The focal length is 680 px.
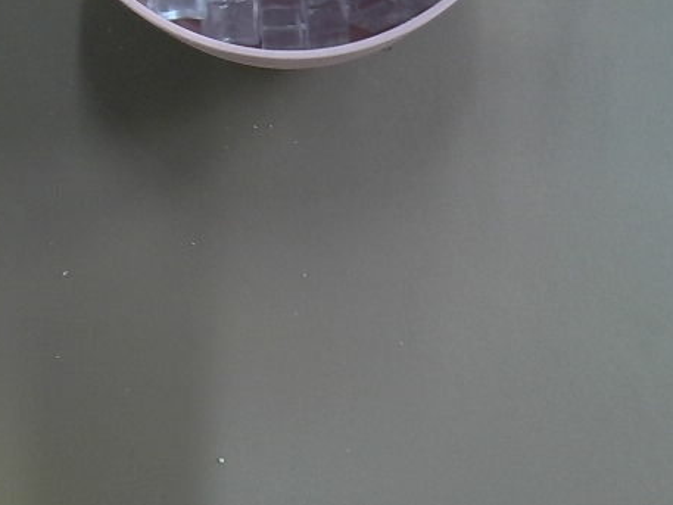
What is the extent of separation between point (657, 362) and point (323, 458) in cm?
17.9

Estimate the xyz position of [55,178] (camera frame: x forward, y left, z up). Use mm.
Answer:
(345, 146, 38)

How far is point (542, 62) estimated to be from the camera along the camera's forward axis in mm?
362

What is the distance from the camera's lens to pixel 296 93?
35.4cm

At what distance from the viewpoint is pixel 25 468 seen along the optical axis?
0.340 meters

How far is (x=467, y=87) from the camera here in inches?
14.15

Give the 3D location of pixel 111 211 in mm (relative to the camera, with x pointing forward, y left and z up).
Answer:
(346, 117, 21)

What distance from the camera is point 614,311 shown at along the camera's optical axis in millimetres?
361

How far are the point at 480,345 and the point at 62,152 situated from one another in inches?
9.38

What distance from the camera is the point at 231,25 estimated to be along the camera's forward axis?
297 millimetres

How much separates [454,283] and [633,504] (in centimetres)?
14.7

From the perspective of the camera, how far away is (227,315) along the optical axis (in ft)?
1.144

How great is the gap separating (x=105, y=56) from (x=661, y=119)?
29.0 centimetres

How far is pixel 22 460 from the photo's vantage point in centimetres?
34.0

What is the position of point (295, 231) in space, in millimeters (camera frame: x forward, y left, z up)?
(352, 21, 11)

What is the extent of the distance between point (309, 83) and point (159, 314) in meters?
0.143

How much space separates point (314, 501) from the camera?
1.143 ft

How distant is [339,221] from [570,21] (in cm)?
15.8
